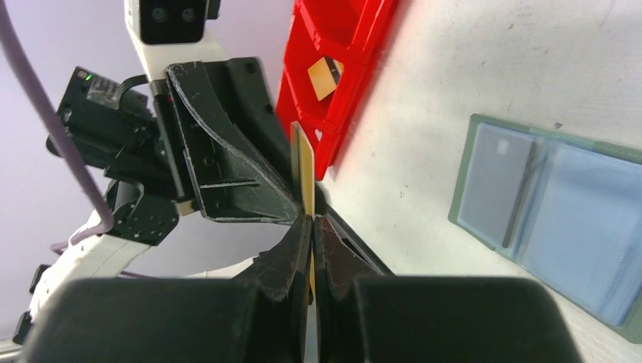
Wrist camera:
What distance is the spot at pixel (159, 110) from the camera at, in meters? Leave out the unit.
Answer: 0.209
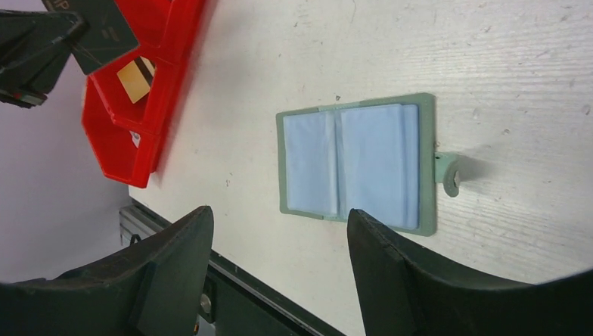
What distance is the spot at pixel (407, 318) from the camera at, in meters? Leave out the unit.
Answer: 0.079
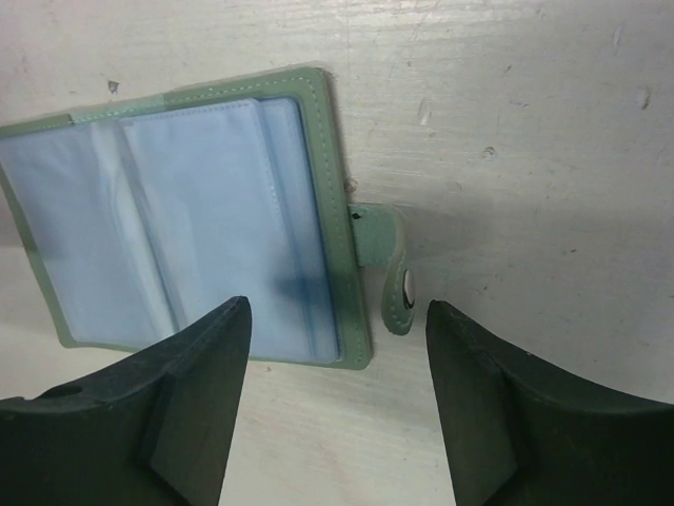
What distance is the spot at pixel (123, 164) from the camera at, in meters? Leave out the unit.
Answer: 0.172
